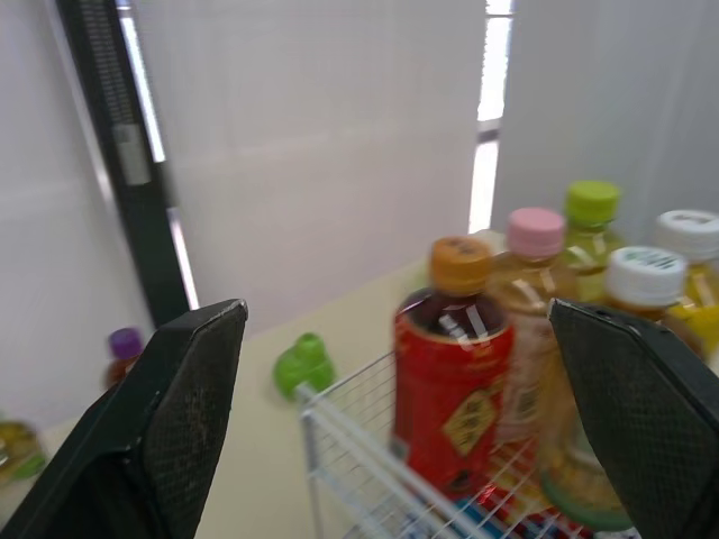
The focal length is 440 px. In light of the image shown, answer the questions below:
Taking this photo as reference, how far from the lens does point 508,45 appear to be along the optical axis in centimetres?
91.5

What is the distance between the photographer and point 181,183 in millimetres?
656

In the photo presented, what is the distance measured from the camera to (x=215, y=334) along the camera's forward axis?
8.0 centimetres

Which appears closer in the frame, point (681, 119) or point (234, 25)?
point (234, 25)

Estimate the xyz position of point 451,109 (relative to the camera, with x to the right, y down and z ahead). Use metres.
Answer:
(0.190, -0.340, 0.936)

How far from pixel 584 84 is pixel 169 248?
0.81 metres

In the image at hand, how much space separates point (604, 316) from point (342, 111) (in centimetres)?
75.7

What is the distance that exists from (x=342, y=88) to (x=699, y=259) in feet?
2.11

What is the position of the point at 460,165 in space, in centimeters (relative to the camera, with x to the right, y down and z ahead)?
(22.7, -23.9, 101.9)

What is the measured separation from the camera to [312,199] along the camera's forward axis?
809 millimetres

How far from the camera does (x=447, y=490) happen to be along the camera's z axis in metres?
0.25

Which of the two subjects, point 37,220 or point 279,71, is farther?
point 279,71

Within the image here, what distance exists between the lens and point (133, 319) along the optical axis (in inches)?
26.97

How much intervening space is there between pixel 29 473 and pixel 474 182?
974mm

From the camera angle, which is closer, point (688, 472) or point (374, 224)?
point (688, 472)

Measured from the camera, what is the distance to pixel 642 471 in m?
0.07

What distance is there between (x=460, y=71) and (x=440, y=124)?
0.368 feet

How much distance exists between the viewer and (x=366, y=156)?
0.85 metres

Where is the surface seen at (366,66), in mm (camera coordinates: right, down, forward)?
(9, -357, 775)

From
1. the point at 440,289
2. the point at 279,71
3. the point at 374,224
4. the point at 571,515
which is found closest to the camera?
the point at 440,289

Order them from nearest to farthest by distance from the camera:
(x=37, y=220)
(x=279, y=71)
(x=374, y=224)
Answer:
1. (x=37, y=220)
2. (x=279, y=71)
3. (x=374, y=224)

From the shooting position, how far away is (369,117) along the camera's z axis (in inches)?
32.17
